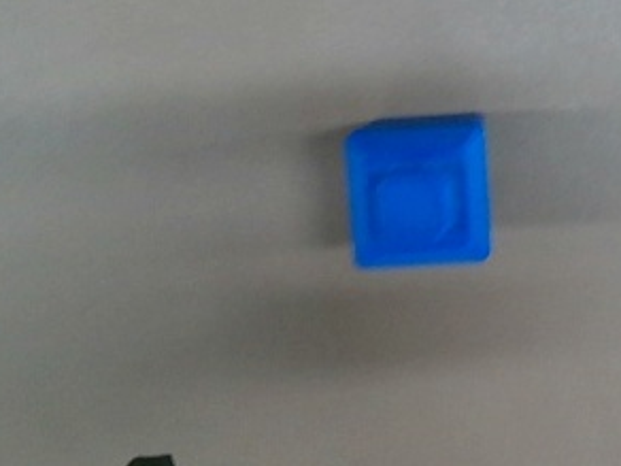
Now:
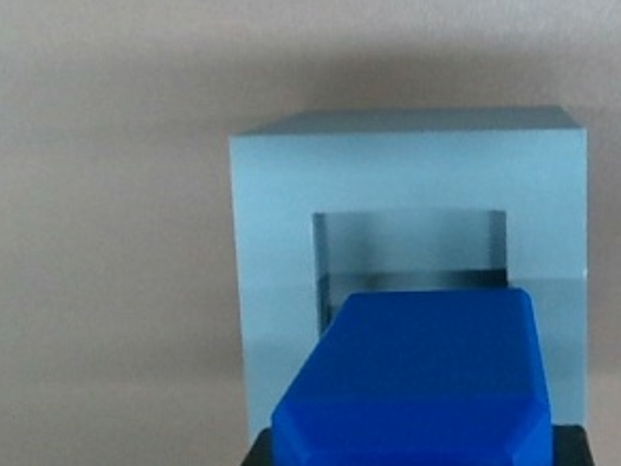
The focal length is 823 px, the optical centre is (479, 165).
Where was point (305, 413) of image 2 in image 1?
moved
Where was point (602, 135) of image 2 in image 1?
out of view
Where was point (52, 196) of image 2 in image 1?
out of view
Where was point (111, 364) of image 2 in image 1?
out of view
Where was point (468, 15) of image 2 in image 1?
out of view
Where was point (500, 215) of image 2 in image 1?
out of view
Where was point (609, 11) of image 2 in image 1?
out of view
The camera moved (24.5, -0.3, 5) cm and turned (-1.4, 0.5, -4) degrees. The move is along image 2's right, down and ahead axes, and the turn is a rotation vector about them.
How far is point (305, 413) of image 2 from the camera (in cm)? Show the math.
In image 1: it moved, so can't triangulate
Estimated depth ≈ 13.9 cm
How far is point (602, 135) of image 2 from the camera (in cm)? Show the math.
In image 1: out of view, so can't triangulate
Estimated depth ≈ 28.5 cm
